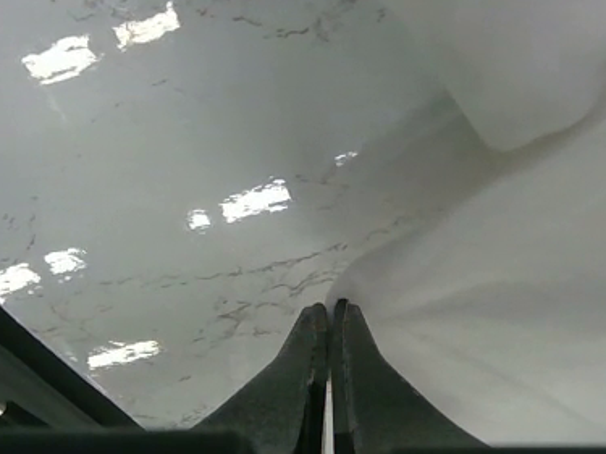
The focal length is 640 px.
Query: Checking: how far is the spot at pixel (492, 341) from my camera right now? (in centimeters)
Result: About 20.0 centimeters.
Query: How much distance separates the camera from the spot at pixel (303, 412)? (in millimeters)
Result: About 85 millimeters.
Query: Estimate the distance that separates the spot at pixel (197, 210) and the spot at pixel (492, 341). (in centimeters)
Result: About 10.5 centimeters.
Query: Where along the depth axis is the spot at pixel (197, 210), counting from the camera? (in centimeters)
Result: About 15.5 centimeters.
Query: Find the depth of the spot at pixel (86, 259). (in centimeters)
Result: About 16.4 centimeters.
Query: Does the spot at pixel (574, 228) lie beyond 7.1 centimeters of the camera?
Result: Yes.
